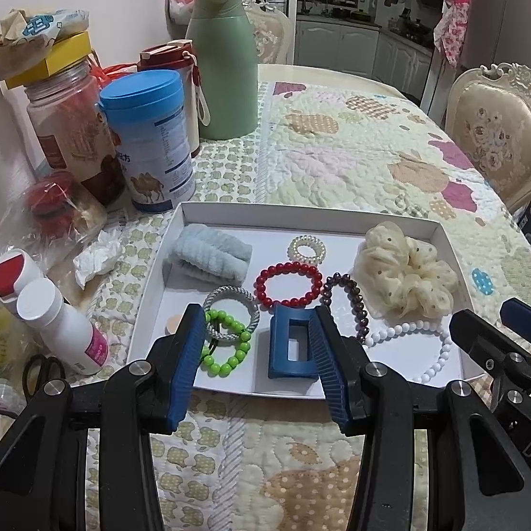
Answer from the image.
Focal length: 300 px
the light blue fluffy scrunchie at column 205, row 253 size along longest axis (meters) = 0.078
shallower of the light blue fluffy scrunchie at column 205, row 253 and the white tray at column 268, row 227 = light blue fluffy scrunchie
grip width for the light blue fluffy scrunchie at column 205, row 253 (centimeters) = 5.4
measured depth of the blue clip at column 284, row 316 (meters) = 0.256
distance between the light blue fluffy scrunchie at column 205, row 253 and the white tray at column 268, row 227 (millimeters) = 104
